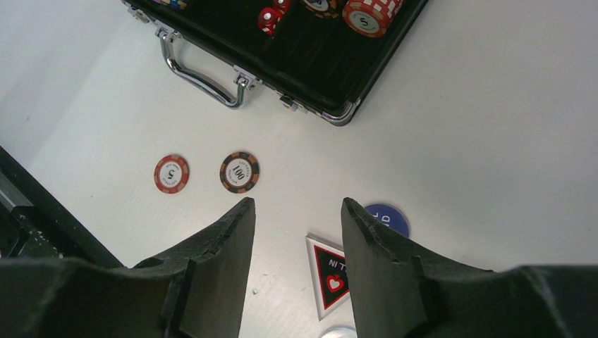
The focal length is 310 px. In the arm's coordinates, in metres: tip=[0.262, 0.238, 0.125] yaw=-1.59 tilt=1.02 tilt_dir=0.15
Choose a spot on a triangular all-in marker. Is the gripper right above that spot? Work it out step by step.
Triangular all-in marker: pixel (326, 257)
Going straight down, the gripper lands at: (335, 202)
Gap right in the image ≈ -0.007 m
Gap up in the image ≈ -0.047 m
Image right, in the arm's axes = (cos(yaw), sin(yaw)) = (cos(-1.59), sin(-1.59)) = (-0.019, -1.000)
Image up, in the arm's axes = (-sin(yaw), cos(yaw)) = (1.000, -0.019)
Move = gap right × image right + gap up × image up = -0.007 × (-0.019, -1.000) + (-0.047) × (1.000, -0.019) = (-0.047, 0.008) m
Target = tip + move = (0.262, 0.238) + (-0.047, 0.008) = (0.215, 0.246) m
Distance to move = √((-0.047)² + 0.008²) = 0.048 m
Lined up (within 0.02 m)? 0.048 ≥ 0.02, so no
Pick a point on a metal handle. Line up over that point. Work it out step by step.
Metal handle: pixel (167, 34)
Going straight down, the gripper lands at: (335, 202)
Gap right in the image ≈ -0.158 m
Gap up in the image ≈ 0.162 m
Image right, in the arm's axes = (cos(yaw), sin(yaw)) = (cos(-1.59), sin(-1.59)) = (-0.019, -1.000)
Image up, in the arm's axes = (-sin(yaw), cos(yaw)) = (1.000, -0.019)
Move = gap right × image right + gap up × image up = -0.158 × (-0.019, -1.000) + 0.162 × (1.000, -0.019) = (0.165, 0.155) m
Target = tip + move = (0.262, 0.238) + (0.165, 0.155) = (0.427, 0.393) m
Distance to move = √(0.165² + 0.155²) = 0.226 m
Lined up to begin with (within 0.02 m)? 0.226 ≥ 0.02, so no
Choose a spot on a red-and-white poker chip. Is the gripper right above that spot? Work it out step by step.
Red-and-white poker chip: pixel (171, 172)
Going straight down, the gripper lands at: (335, 202)
Gap right in the image ≈ -0.169 m
Gap up in the image ≈ 0.030 m
Image right, in the arm's axes = (cos(yaw), sin(yaw)) = (cos(-1.59), sin(-1.59)) = (-0.019, -1.000)
Image up, in the arm's axes = (-sin(yaw), cos(yaw)) = (1.000, -0.019)
Move = gap right × image right + gap up × image up = -0.169 × (-0.019, -1.000) + 0.030 × (1.000, -0.019) = (0.033, 0.168) m
Target = tip + move = (0.262, 0.238) + (0.033, 0.168) = (0.295, 0.406) m
Distance to move = √(0.033² + 0.168²) = 0.171 m
Lined up (within 0.02 m)? 0.171 ≥ 0.02, so no
